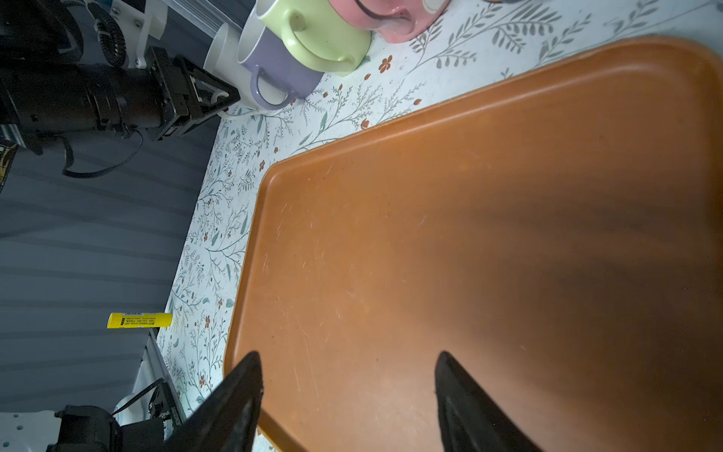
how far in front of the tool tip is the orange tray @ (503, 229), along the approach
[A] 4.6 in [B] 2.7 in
[B]
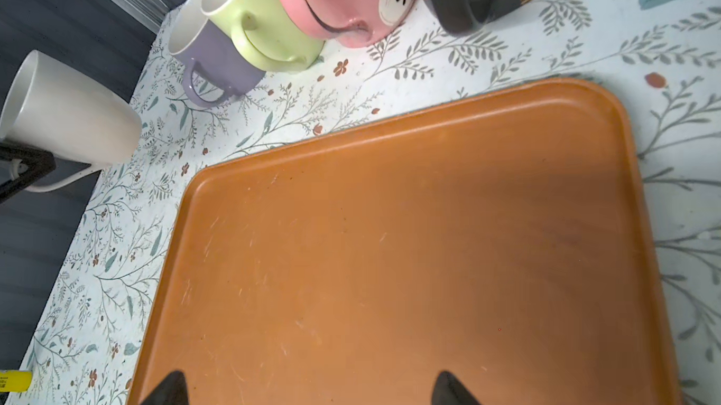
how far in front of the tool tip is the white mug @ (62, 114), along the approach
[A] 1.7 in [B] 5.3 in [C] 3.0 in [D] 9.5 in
[D]
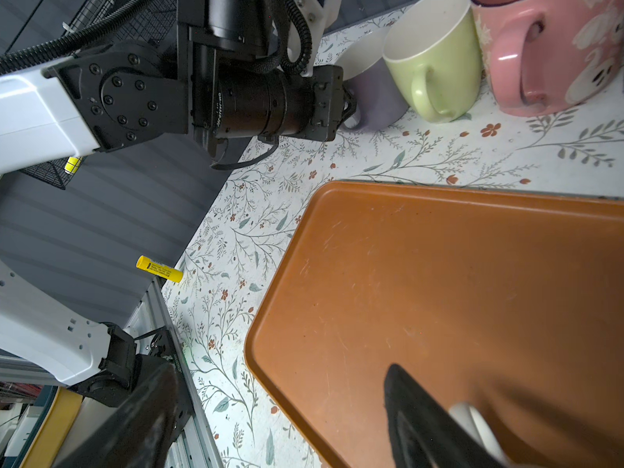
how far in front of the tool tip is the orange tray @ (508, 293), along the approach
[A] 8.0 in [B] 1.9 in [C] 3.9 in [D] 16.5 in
[C]
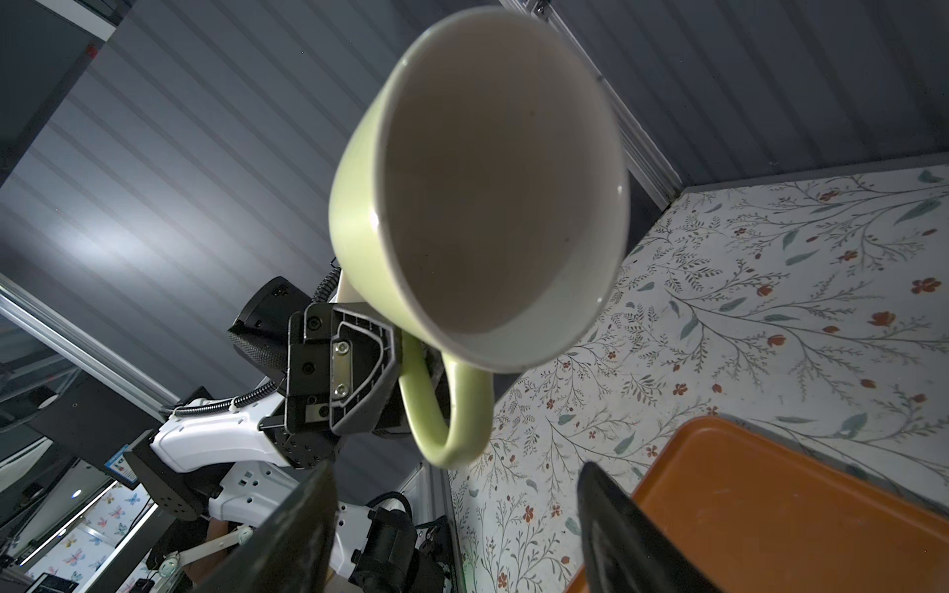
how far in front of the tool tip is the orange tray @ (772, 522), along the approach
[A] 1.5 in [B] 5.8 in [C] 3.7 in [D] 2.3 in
[C]
